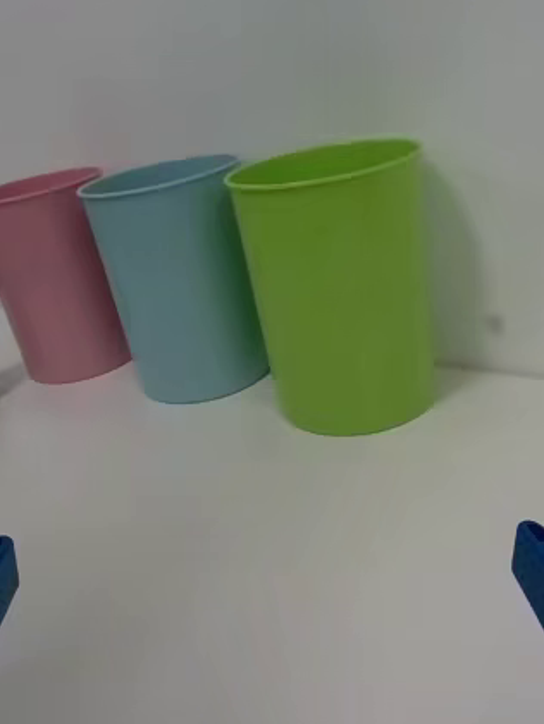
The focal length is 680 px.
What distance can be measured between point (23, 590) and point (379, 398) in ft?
1.00

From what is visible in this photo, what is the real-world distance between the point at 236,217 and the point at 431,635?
0.36m

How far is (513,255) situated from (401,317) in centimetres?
11.4

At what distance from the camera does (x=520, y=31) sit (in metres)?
0.46

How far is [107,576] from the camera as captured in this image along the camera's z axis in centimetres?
47.4

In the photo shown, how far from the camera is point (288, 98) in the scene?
23.51 inches

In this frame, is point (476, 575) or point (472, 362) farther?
point (472, 362)

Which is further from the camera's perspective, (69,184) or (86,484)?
(69,184)

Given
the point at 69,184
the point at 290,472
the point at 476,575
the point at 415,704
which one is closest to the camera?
the point at 415,704

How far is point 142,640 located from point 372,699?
5.87 inches

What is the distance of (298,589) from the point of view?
427 millimetres

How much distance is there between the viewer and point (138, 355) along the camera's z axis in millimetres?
672

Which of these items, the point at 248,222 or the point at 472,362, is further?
the point at 472,362

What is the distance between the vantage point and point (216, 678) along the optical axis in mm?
384

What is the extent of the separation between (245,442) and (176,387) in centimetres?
11.5

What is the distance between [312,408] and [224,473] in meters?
0.09

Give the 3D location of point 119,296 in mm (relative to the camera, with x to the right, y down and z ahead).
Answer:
(-146, -63, 647)

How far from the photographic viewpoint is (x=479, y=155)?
20.60 inches

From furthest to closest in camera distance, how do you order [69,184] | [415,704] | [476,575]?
[69,184] → [476,575] → [415,704]

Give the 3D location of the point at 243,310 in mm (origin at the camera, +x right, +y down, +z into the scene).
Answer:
(-27, -49, 649)

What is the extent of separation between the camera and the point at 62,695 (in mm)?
397

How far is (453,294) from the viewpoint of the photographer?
1.981ft

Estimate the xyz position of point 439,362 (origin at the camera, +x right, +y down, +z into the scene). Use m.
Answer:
(0.160, 0.000, 0.648)
